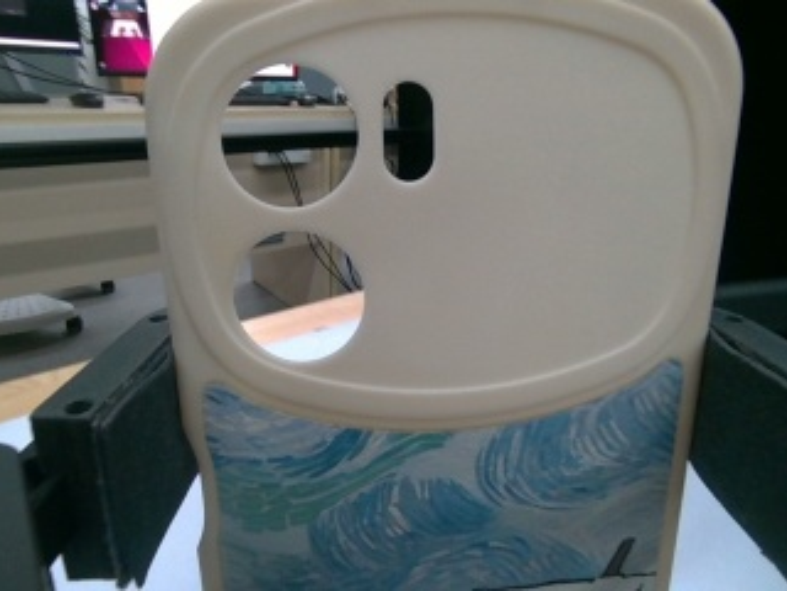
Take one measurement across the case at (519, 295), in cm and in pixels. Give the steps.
Actual size ≈ 7.6 cm
Opposite edges: (170, 295), (711, 295)
Size in pixels = 711 - 170 = 541 px
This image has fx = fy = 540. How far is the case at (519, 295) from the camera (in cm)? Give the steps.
Distance = focal length · actual size / size in pixels = 540 · 7.6 / 541 = 7.6 cm
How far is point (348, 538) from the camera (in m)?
0.08
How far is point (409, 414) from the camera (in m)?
0.08
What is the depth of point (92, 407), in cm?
6.6
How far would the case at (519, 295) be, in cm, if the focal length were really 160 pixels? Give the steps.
Distance = focal length · actual size / size in pixels = 160 · 7.6 / 541 = 2.2 cm
